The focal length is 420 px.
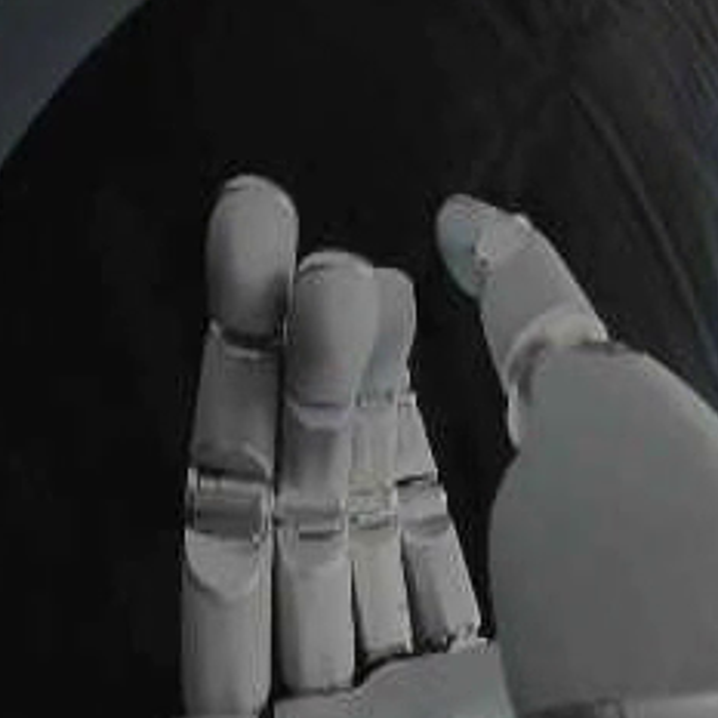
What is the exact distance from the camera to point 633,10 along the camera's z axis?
3.019 ft

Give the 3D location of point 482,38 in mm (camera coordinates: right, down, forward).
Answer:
(207, -509, 707)

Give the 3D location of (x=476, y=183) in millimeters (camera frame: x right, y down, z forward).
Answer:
(192, -249, 682)

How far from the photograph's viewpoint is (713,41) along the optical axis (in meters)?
1.144

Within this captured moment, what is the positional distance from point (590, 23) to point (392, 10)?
59.9 centimetres

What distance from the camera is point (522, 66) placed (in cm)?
73.8

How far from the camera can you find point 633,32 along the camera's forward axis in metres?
0.908

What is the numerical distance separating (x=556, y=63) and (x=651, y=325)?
21.69 inches

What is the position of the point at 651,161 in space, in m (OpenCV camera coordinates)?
(0.746, -0.452, 0.876)

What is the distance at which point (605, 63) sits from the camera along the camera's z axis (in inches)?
33.07

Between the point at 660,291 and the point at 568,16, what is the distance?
608 mm

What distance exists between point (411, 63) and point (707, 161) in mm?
1123

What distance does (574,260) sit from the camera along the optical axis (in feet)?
2.465

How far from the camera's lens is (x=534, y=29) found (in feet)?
2.491

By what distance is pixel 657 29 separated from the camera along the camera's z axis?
37.95 inches

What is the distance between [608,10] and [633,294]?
0.682 meters

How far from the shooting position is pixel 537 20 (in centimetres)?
76.7

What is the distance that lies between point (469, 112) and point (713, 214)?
3.210 ft
